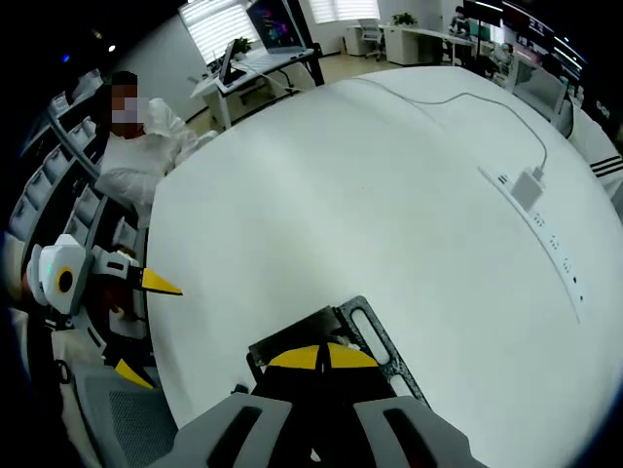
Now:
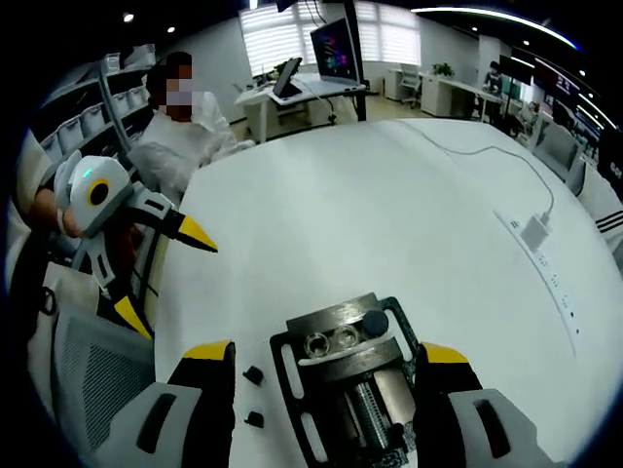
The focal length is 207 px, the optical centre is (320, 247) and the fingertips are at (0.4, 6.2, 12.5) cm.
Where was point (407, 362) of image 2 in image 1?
[383, 365]
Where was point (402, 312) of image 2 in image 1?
[371, 310]
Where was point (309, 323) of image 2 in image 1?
[270, 345]
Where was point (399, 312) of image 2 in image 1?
[368, 311]
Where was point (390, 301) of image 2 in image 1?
[359, 300]
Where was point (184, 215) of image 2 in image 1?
[143, 267]
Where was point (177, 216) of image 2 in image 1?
[137, 271]
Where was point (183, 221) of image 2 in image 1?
[143, 275]
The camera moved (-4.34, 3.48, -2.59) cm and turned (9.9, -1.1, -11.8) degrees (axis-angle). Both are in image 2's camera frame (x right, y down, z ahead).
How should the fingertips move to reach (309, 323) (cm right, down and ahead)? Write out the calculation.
Match in image 1: (270, 345)
Lens distortion: too large to triangulate
Depth by eye ≈ 16.0 cm
Right of the camera ≈ -1.0 cm
Down from the camera ≈ 6.2 cm
Offset = (right, down, depth) - fingertips = (-1.0, 6.2, 16.0) - (0.4, 6.2, 12.5) = (-1.4, 0.0, 3.5) cm
Between the fingers? no
